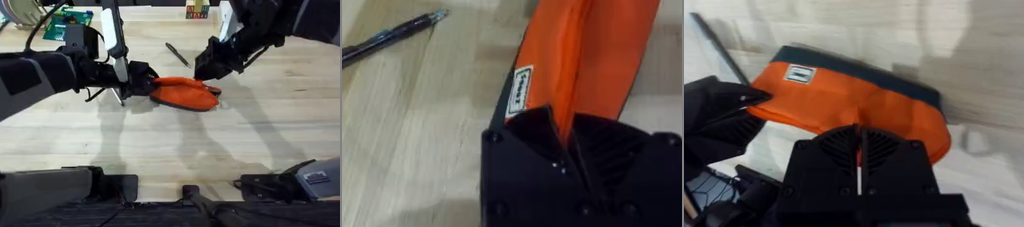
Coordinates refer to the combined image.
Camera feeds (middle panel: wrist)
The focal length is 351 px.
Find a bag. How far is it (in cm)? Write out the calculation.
Location: (609, 32)
Edge pixels: (539, 2), (647, 39)
Apparent size = √((647 - 539)² + (39 - 2)²) = 114 px
Actual size ≈ 7.4 cm
Distance = focal length × actual size / apparent size = 351 × 7.4 / 114 = 22.8 cm
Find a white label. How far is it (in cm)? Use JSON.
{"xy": [519, 92], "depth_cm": 22.3}
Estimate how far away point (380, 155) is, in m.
0.279
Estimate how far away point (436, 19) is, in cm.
32.3
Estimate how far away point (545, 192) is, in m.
0.127
